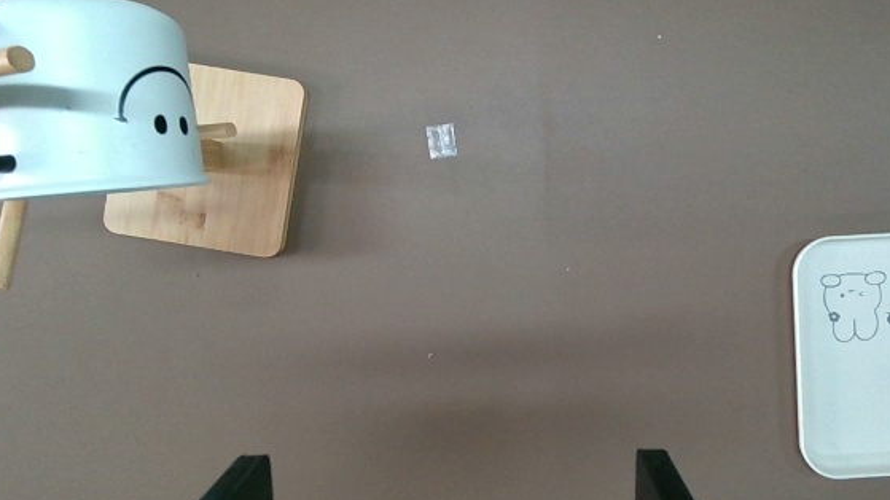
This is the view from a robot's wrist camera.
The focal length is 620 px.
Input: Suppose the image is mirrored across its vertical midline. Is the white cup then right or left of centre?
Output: Right
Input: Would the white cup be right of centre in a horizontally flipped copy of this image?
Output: Yes
